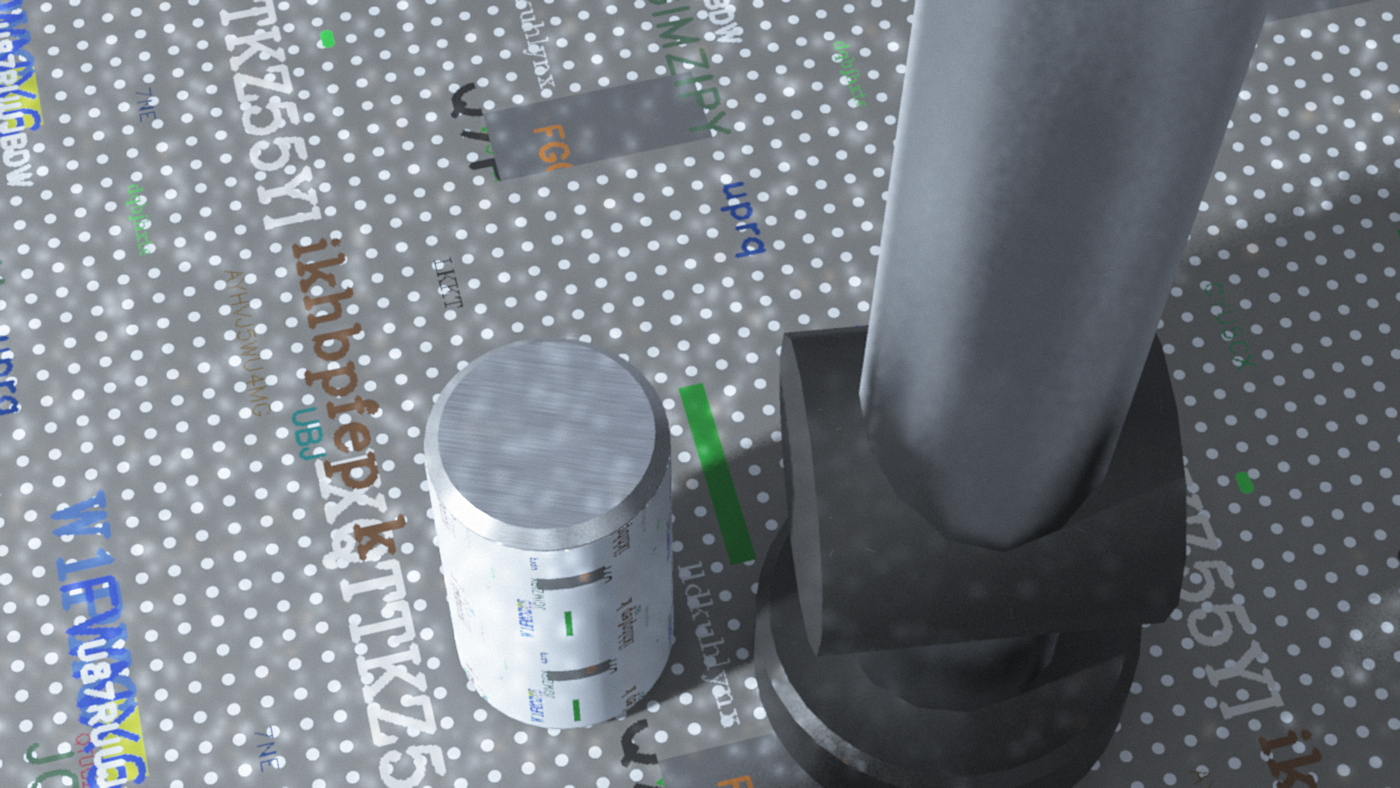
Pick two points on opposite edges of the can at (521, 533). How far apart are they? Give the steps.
True size ≈ 6.4 cm
Edge pixels: (438, 535), (671, 530)
Size in the image = √((671 − 438)² + (535 − 530)²) = 233 px
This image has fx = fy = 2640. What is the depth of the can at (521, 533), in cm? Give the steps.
Distance = focal length × true size ÷ size in the image = 2640 × 6.4 ÷ 233 = 72.5 cm
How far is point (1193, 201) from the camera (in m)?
0.539
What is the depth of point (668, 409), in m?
0.849
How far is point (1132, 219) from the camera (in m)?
0.525
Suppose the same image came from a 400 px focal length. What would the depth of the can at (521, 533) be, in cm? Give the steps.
Distance = focal length × true size ÷ size in the image = 400 × 6.4 ÷ 233 = 11.0 cm
